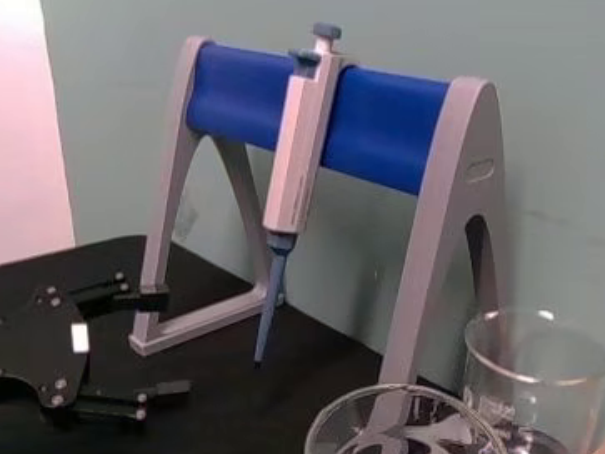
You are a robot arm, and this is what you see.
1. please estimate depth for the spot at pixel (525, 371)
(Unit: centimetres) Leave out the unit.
44.2
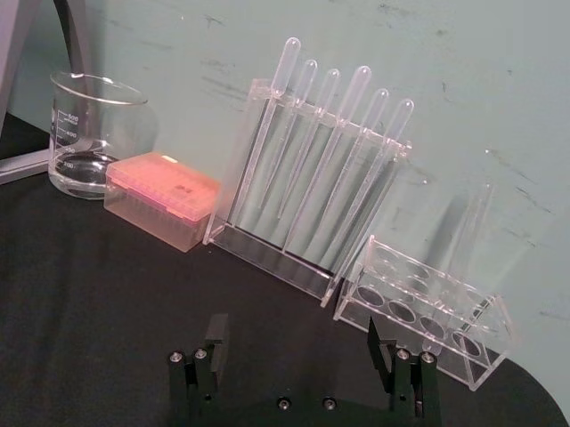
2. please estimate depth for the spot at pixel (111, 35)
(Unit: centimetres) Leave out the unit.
42.0
